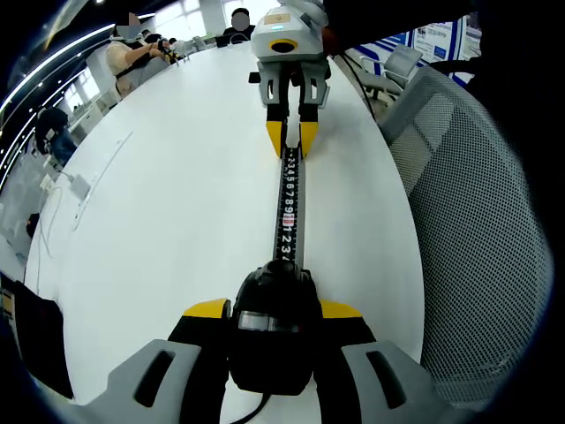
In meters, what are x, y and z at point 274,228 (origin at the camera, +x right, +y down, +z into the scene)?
(-0.004, 0.014, 0.196)

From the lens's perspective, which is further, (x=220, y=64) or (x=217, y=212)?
(x=220, y=64)

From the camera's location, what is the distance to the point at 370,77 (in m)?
1.274

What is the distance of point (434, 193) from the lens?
0.600 ft

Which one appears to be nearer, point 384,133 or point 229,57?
point 384,133

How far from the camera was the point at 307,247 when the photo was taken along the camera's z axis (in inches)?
7.22

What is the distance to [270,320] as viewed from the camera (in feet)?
0.246

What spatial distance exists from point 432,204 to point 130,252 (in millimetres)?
408

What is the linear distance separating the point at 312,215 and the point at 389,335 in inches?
6.10

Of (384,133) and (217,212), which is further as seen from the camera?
(384,133)

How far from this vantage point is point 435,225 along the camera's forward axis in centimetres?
17.6

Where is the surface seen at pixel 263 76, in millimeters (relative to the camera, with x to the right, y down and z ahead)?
(-19, -177, 191)

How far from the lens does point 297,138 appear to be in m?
0.265

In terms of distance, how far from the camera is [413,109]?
20.5cm

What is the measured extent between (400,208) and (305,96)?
0.587ft

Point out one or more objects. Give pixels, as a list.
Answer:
- grey mesh chair [477,222]

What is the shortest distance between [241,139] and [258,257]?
0.192 m

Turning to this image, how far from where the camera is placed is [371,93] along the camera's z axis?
159.0cm
